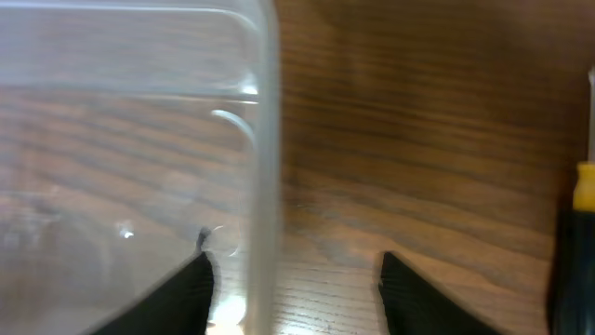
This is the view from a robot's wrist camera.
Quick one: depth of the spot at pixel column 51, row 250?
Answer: roughly 7.1 inches
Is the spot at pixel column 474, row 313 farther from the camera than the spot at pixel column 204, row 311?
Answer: yes
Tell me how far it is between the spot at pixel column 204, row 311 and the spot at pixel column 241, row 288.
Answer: roughly 3.5 inches
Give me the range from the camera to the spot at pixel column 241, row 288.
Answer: roughly 6.8 inches
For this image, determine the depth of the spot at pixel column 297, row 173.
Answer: roughly 6.8 inches
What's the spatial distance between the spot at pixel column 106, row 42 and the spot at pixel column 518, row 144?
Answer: roughly 9.8 inches
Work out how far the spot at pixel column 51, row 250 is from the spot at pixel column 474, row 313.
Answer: roughly 9.8 inches
